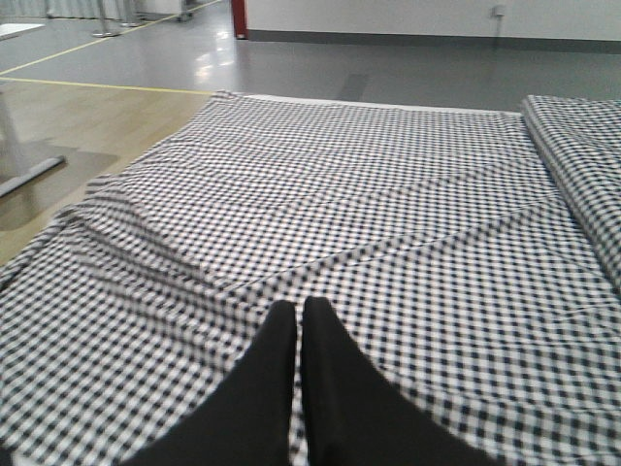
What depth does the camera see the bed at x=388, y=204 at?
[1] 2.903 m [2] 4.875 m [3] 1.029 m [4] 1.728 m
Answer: 3
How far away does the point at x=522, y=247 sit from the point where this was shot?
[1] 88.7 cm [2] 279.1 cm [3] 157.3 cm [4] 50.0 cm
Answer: 1
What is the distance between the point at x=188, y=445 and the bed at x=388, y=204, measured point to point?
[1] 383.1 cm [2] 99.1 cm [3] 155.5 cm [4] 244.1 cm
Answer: 2
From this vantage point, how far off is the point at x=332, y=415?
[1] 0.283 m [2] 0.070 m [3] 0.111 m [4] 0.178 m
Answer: 2
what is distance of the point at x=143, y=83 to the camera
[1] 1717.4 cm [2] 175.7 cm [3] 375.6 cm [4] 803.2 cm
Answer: 3
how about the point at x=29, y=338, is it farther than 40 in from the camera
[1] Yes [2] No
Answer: 2
